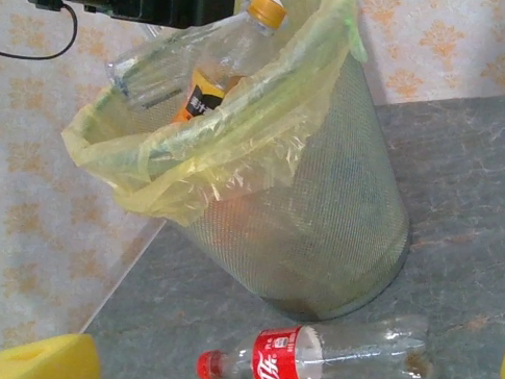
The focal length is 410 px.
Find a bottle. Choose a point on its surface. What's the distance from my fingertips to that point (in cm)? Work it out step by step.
Where the fingertips would meet: pixel (301, 354), depth: about 9.3 cm
Bottle: pixel (308, 358), depth: about 36.8 cm
Ahead = object depth - fingertip depth = 36.8 - 9.3 = 27.5 cm
Right of the fingertips: about 0.8 cm
Down from the fingertips: about 10.7 cm
Straight-line distance = sqrt(ahead^2 + right^2 + down^2) = sqrt(27.5^2 + 0.8^2 + 10.7^2) = 29.5 cm
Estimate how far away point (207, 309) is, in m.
0.54
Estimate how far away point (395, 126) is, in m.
0.62
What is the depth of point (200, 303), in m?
0.55
